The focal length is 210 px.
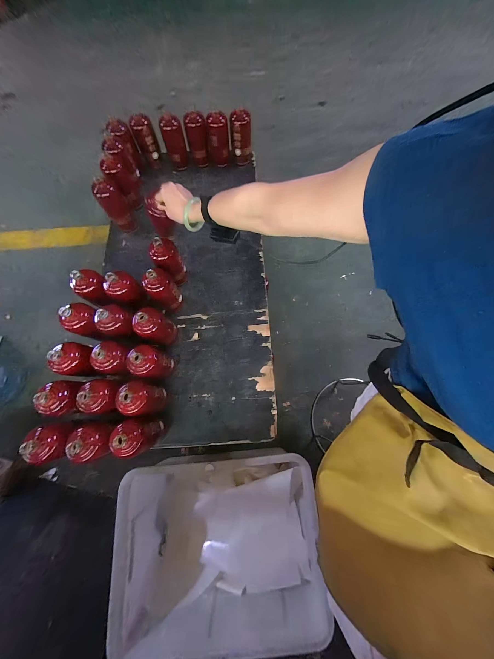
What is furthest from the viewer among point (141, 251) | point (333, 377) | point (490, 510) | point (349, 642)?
point (333, 377)

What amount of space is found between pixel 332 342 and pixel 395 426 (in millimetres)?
730

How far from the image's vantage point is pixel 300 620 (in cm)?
55.8

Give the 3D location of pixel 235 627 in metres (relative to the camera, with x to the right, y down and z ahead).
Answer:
(-0.031, 0.784, 0.551)

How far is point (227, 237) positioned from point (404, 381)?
1.468ft

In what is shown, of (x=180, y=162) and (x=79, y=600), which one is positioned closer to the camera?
(x=79, y=600)

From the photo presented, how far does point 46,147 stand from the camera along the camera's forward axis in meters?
1.374

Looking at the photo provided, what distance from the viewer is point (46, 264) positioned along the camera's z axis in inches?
42.84

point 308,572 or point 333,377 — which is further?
point 333,377

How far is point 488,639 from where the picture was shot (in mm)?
337

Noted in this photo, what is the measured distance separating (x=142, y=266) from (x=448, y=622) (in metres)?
1.156

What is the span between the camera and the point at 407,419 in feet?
1.148

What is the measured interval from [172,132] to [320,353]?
1116 millimetres

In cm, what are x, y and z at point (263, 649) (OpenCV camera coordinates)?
(3.9, 78.9, 51.7)

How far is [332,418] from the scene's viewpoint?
0.915 metres

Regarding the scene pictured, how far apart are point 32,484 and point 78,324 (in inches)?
31.09

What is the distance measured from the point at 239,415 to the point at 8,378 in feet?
3.531

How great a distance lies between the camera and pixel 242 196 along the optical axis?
0.342m

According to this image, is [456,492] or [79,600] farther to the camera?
[79,600]

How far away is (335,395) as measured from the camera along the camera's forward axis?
37.38 inches

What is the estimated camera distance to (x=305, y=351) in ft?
3.413

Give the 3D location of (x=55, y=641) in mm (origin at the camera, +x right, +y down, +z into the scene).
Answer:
(-513, 836, 563)

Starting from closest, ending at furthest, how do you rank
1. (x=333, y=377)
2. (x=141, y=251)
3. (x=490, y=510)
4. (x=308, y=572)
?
(x=490, y=510) < (x=308, y=572) < (x=141, y=251) < (x=333, y=377)
